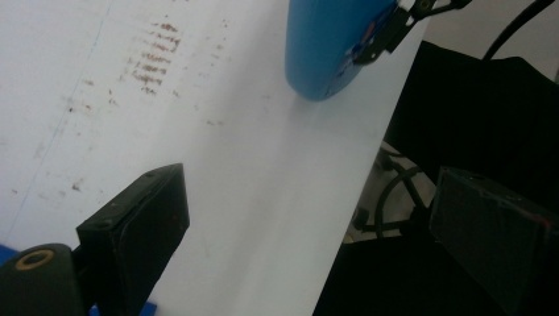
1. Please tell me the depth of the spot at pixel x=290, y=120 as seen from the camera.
10.7 in.
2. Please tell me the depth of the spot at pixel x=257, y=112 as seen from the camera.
10.8 in.
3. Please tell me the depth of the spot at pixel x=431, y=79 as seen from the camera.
15.8 in.
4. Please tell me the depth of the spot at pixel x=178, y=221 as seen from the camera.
3.5 in.
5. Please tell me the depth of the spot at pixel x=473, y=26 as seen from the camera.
39.6 in.
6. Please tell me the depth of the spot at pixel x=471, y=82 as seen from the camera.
15.8 in.
